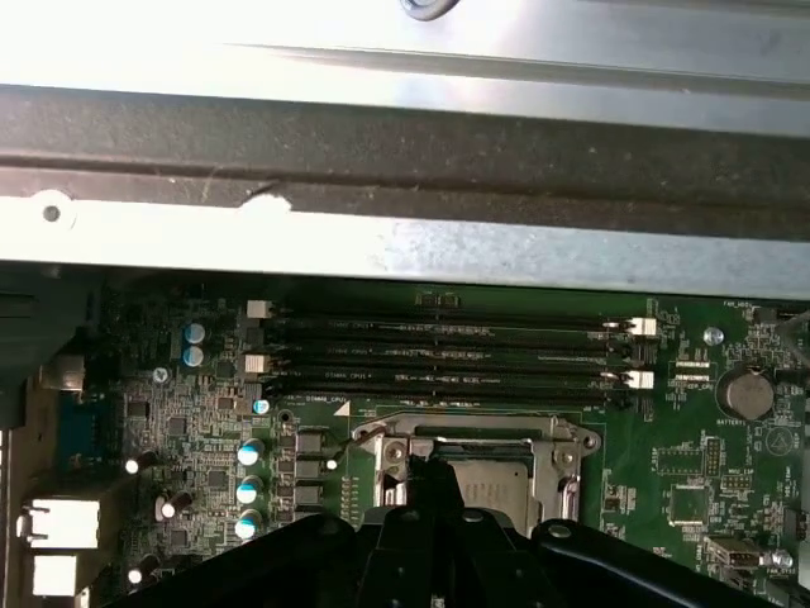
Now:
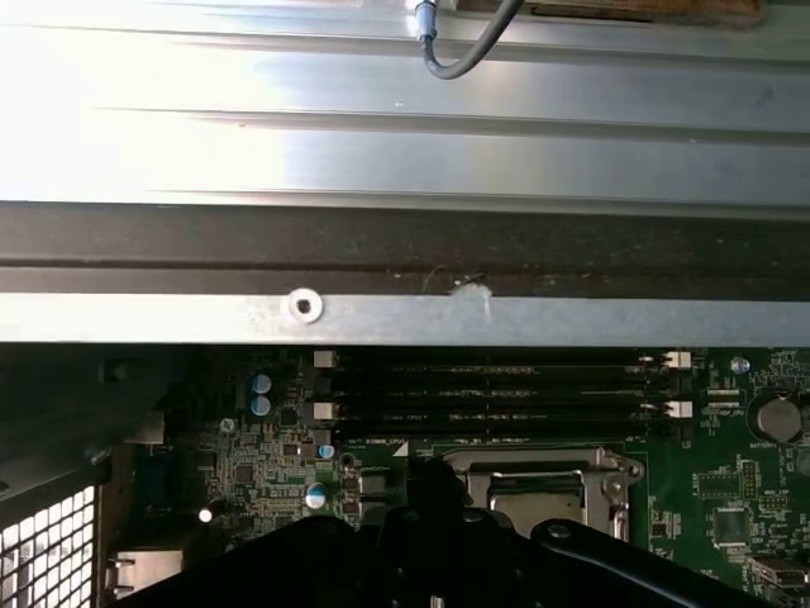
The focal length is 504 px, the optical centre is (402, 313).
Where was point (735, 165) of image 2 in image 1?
[731, 118]
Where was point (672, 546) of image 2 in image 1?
[624, 522]
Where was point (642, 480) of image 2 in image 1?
[597, 452]
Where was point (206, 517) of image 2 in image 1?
[133, 468]
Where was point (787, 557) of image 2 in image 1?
[746, 539]
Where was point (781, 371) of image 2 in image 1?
[758, 345]
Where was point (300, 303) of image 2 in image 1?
[48, 210]
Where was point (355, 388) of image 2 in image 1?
[295, 342]
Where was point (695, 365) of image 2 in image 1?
[664, 334]
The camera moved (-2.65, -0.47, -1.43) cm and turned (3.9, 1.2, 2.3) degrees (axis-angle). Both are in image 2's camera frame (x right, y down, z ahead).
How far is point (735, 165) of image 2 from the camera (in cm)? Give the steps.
Match in image 1: (731, 118)
Lens distortion: small
With the camera's turn undone = (731, 118) rotated by (-3.9, -1.2, -2.3) degrees = (701, 146)
Disparity in x = 701 - 735 = -34 px
Pixels from centre = 701 - 402 = 299 px
Depth = (focal length * move right - pixels from centre * move ahead) / disparity = (504 * (-2.65) - 299 * (-1.43)) / (-34) = (-1335.6 - (-427.57)) / (-34) = -908.03 / (-34) = 26.7 cm
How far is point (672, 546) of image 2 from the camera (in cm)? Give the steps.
Match in image 1: (624, 522)
Lens distortion: small
With the camera's turn undone = (624, 522) rotated by (-3.9, -1.2, -2.3) degrees = (627, 552)
Disparity in x = 627 - 672 = -45 px
Pixels from centre = 627 - 402 = 225 px
Depth = (focal length * move right - pixels from centre * move ahead) / disparity = (504 * (-2.65) - 225 * (-1.43)) / (-45) = (-1335.6 - (-321.75)) / (-45) = -1013.85 / (-45) = 22.5 cm
